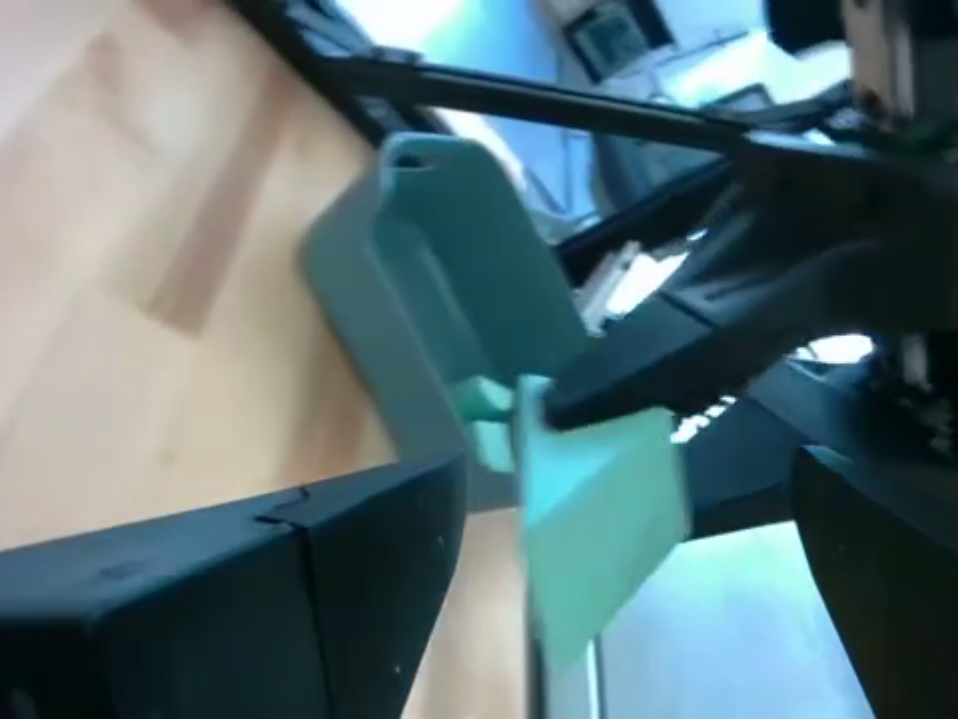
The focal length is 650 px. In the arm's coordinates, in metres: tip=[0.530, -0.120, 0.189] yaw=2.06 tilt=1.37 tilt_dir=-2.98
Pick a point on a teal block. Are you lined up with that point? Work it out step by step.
Teal block: at (601, 472)
Spot straight below the gripper: (608, 485)
Error right in the image ≈ -0.002 m
Error up in the image ≈ 0.001 m
Image right, in the arm's axes = (cos(yaw), sin(yaw)) = (cos(2.06), sin(2.06)) = (-0.470, 0.883)
Image up, in the arm's axes = (-sin(yaw), cos(yaw)) = (-0.883, -0.470)
Move = error right * image right + error up * image up = -0.002 * (-0.470, 0.883) + 0.001 * (-0.883, -0.470) = (0.000, -0.002) m
Target = tip + move = (0.530, -0.120) + (0.000, -0.002) = (0.530, -0.122) m
Distance to move = sqrt(0.000^2 + (-0.002)^2) = 0.002 m
Lined up (within 0.02 m)? 0.002 < 0.02, so yes
